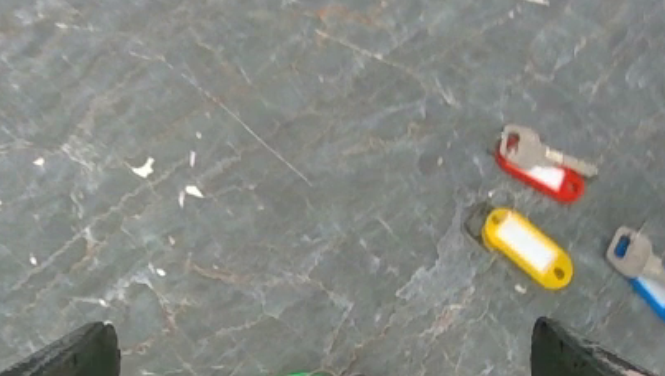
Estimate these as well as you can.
what is distance of the spot at x=160, y=154 to the camera
(in meters) Number only.

0.335

which one closer to camera, the spot at x=306, y=330 or the spot at x=137, y=9?

spot at x=306, y=330

Tell me if the spot at x=134, y=40 is farther away than the spot at x=573, y=2.

no

Depth reading at the spot at x=322, y=197 (meters)? Number only.

0.339

